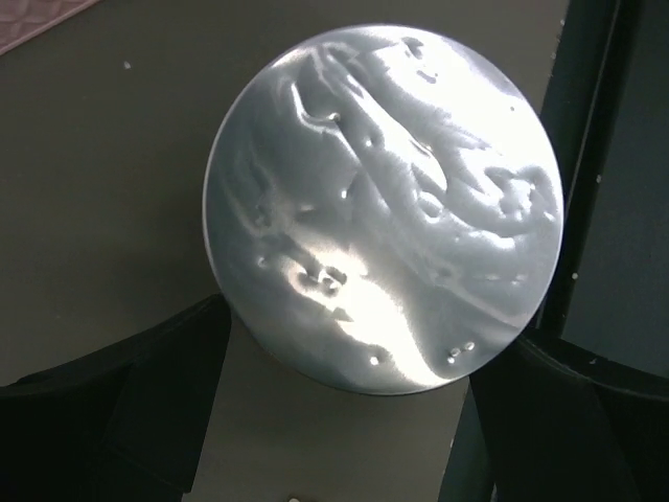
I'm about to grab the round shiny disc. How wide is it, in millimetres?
About 78 mm.
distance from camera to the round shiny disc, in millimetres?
About 84 mm.
